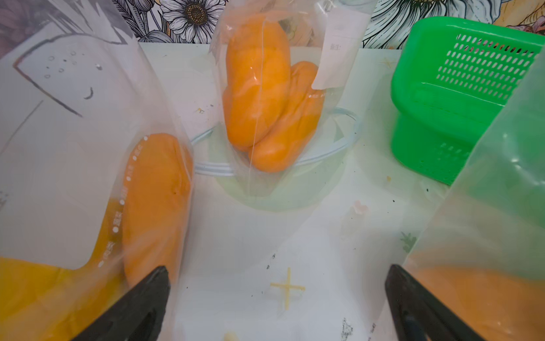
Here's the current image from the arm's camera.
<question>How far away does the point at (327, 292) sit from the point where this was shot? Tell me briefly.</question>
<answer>Maybe 22.0 cm.</answer>
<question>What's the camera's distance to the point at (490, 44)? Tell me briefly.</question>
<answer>Looks like 30.8 cm.</answer>
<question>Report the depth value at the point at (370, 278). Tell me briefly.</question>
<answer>About 22.5 cm from the camera.</answer>
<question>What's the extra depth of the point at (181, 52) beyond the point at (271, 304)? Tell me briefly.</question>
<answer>The gap is 22.3 cm.</answer>
